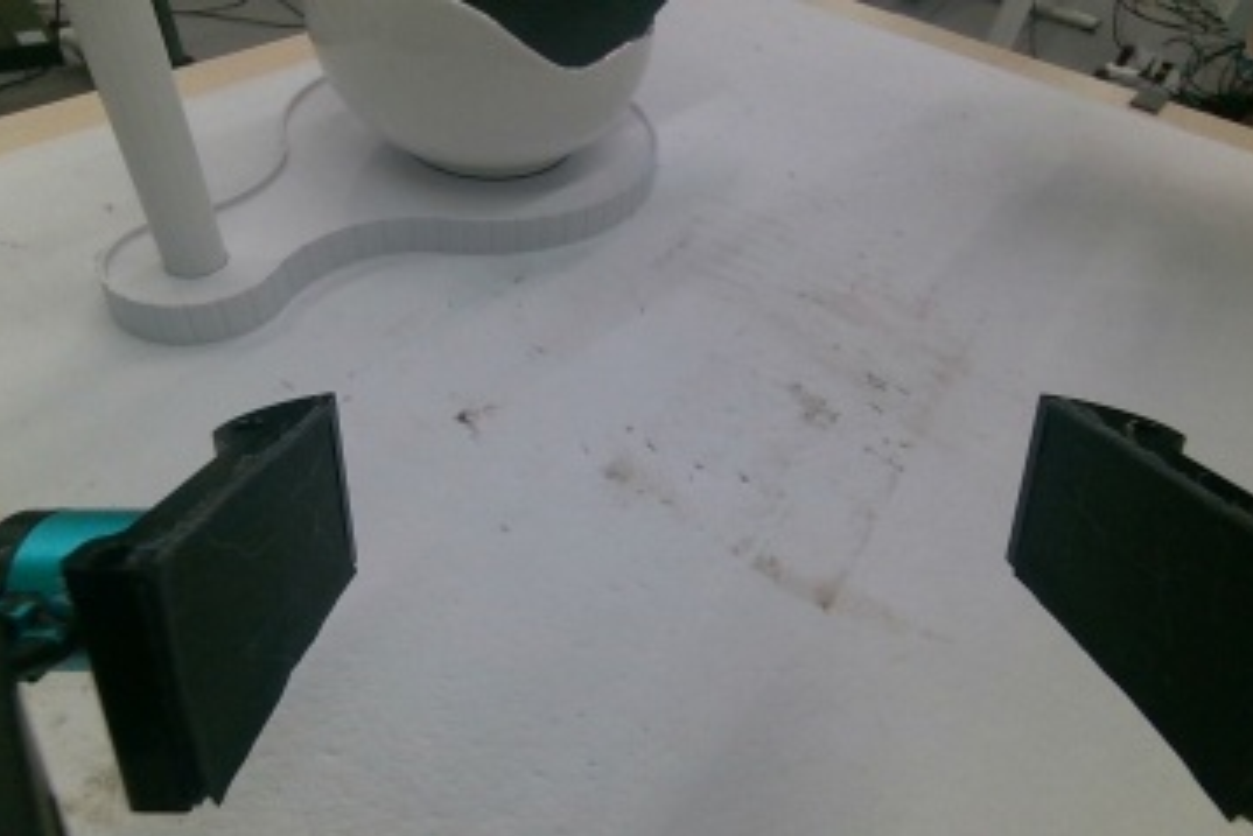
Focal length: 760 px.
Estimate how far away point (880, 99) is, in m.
0.472
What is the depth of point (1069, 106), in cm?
51.0
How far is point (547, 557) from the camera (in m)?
0.205
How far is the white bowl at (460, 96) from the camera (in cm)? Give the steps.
Real size: about 11.1 cm
Edge pixels: (320, 61), (612, 115)
Size in the image = sqrt((612 - 320)^2 + (115 - 61)^2) = 297 px
Depth = focal length * real size / size in the image = 760 * 11.1 / 297 = 28.4 cm
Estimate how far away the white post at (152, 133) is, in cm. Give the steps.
Real size: about 2.0 cm
Edge pixels: (121, 144), (185, 123)
Size in the image = sqrt((185 - 121)^2 + (144 - 123)^2) = 67 px
Depth = focal length * real size / size in the image = 760 * 2.0 / 67 = 22.7 cm
